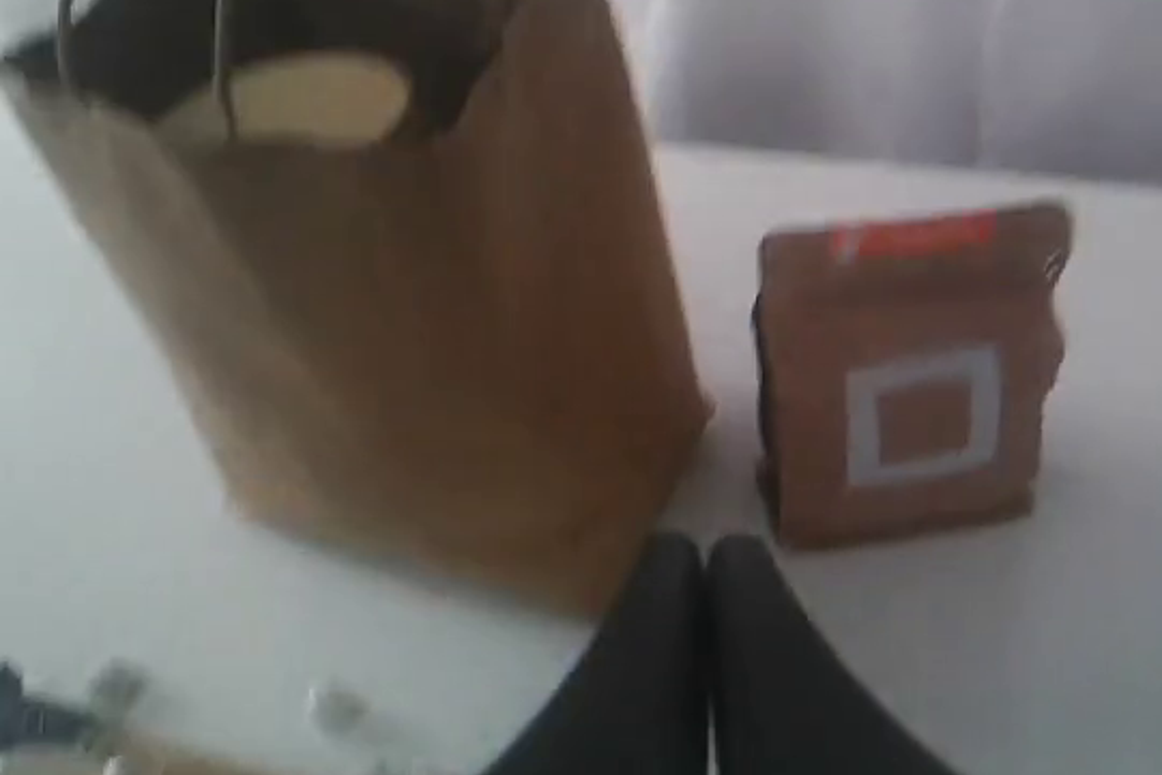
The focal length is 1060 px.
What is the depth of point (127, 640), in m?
0.464
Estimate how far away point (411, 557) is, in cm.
47.2
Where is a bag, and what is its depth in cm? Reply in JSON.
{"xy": [422, 331], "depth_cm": 34.7}
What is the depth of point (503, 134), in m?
0.324
